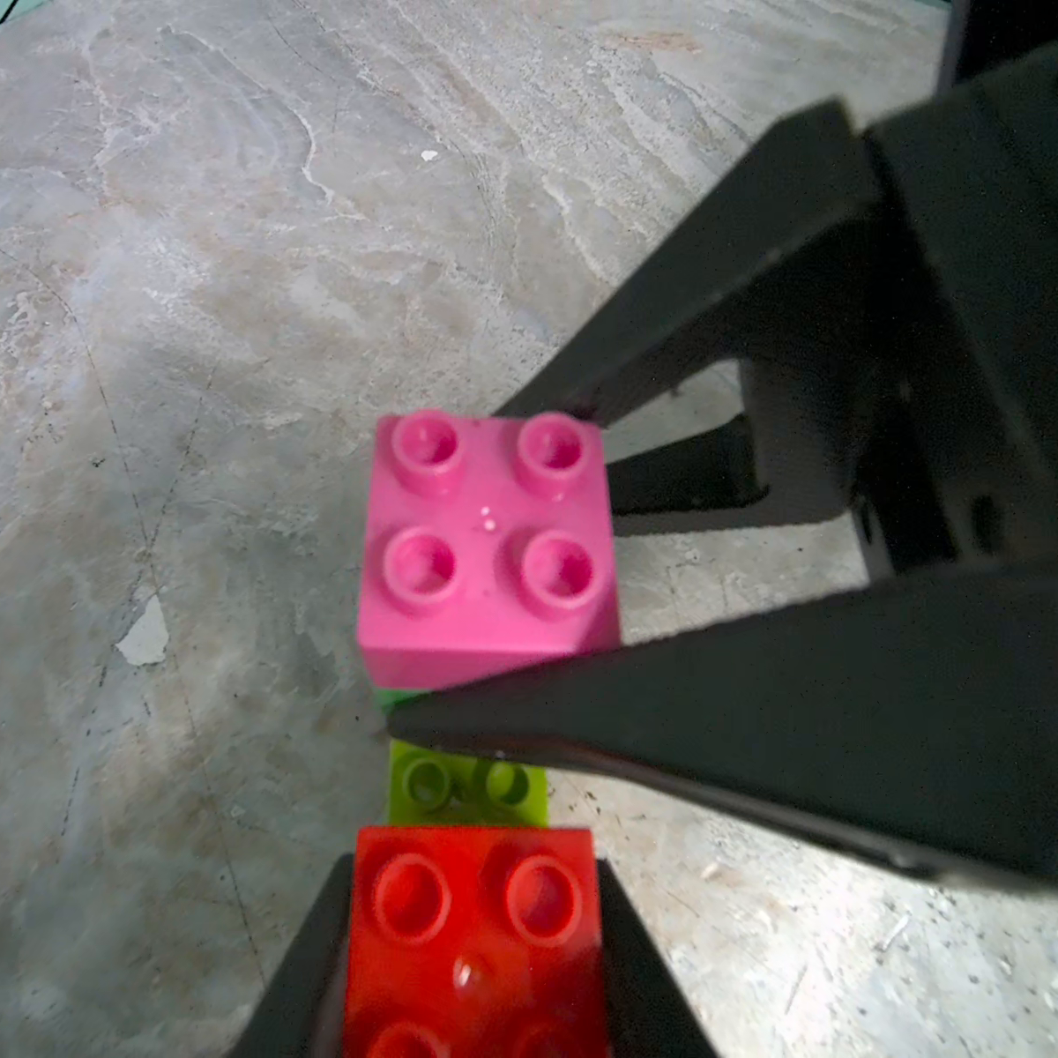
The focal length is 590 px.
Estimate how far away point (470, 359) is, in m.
0.236
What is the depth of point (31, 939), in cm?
15.0
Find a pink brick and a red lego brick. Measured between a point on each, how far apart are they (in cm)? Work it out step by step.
Pink brick: at (491, 578), depth ≈ 7.6 cm
Red lego brick: at (473, 923), depth ≈ 7.8 cm
Offset across the image ≈ 4.2 cm
Depth offset = 7.8 - 7.6 = 0.2 cm
Straight-line distance = sqrt(offset across the image^2 + depth offset^2) = sqrt(4.2^2 + 0.2^2) = 4.2 cm
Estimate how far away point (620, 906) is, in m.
0.080
